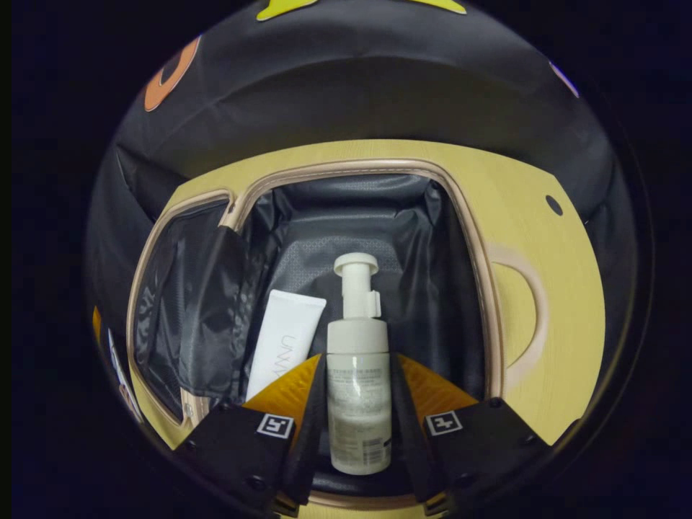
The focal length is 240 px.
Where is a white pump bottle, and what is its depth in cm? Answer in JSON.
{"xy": [357, 375], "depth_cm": 11.7}
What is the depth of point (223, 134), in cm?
30.6
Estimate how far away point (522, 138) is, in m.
0.36
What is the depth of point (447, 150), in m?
0.36
